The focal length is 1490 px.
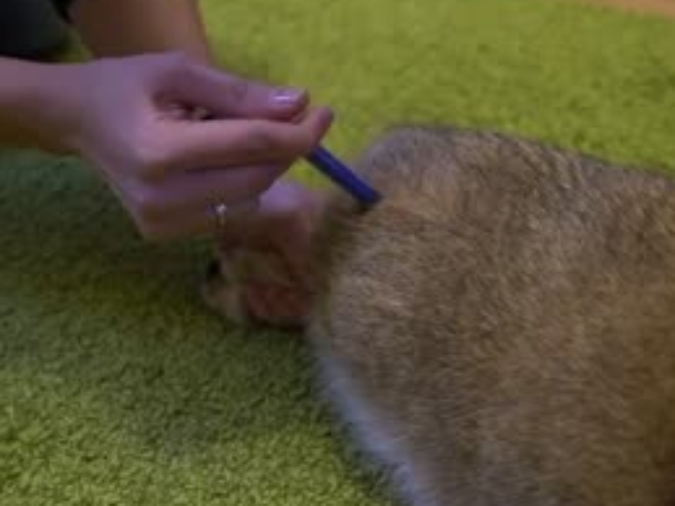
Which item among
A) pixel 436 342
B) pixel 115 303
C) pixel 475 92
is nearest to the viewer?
pixel 436 342

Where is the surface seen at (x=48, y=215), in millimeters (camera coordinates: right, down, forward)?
(-228, -30, 1199)

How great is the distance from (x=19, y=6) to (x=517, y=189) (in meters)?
0.67

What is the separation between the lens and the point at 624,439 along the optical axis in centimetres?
74

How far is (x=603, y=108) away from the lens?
4.32ft

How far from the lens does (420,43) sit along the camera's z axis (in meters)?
1.42

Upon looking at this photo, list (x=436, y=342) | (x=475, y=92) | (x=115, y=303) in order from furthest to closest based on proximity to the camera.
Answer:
(x=475, y=92)
(x=115, y=303)
(x=436, y=342)

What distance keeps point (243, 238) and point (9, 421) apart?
20 cm

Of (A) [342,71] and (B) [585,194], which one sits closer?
(B) [585,194]

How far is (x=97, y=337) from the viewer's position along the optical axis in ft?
3.48

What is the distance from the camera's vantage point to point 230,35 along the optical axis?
144 cm

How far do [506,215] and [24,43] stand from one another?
0.68 metres

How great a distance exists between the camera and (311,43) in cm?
143

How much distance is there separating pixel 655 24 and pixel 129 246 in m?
0.61

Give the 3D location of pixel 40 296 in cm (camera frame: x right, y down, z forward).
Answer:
(-22, 3, 111)

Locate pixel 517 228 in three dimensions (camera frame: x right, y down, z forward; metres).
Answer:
(0.10, -0.01, 0.85)

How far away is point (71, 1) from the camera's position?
3.88 feet

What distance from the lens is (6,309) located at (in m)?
1.09

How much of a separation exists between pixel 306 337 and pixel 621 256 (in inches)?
11.1

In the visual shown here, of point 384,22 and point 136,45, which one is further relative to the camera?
point 384,22

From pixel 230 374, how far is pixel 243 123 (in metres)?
0.22

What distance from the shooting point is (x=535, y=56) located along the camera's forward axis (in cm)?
140

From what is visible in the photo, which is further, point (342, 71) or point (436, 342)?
point (342, 71)
